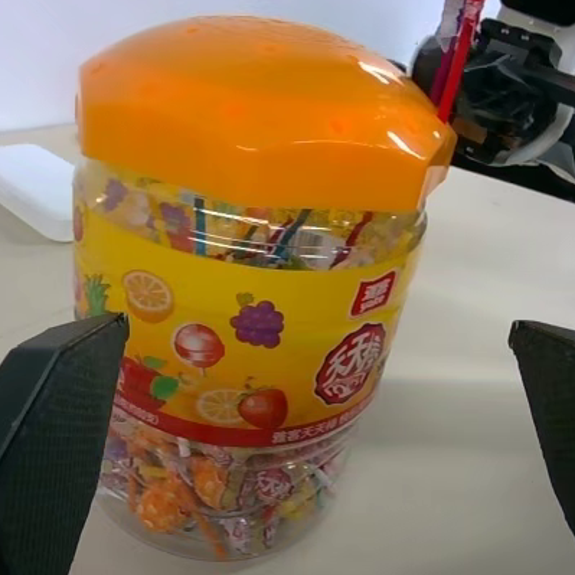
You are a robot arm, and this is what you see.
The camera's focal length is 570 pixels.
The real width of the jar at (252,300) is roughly 122 mm.
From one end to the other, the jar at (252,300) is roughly 227 mm.
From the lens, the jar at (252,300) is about 178 mm away.
